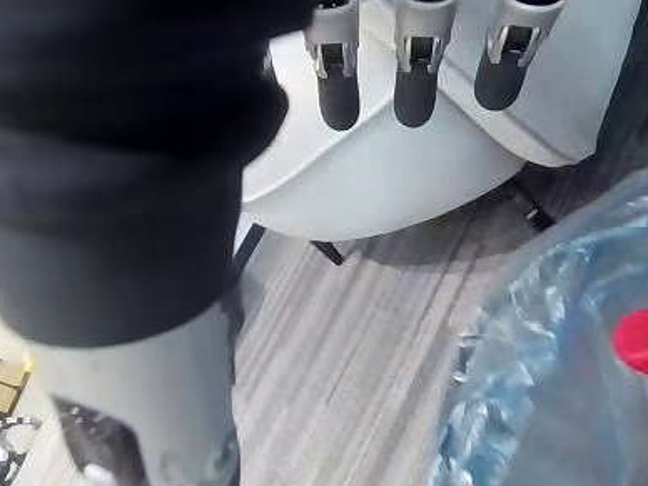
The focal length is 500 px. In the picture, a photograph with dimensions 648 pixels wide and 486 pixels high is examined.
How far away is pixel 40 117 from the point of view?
0.051 meters

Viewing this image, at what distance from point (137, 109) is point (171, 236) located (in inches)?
0.71

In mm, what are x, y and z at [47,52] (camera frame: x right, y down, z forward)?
(-26, -18, 48)

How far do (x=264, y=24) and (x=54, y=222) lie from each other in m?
0.033

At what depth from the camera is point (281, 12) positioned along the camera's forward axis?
6.1 centimetres

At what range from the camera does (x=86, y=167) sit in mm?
54

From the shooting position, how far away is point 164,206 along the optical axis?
62mm

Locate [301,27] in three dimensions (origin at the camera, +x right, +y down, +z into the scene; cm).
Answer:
(-0.3, -2.9, 6.8)

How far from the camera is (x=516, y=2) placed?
0.479 feet

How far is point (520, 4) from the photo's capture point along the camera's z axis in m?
0.147

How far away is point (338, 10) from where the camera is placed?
16.3cm

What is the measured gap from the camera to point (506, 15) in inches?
6.15

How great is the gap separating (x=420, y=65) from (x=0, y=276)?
16.0cm

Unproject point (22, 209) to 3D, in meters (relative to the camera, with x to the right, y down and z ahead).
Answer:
(-0.032, -0.004, 0.055)

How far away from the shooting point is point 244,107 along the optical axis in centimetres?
6.4
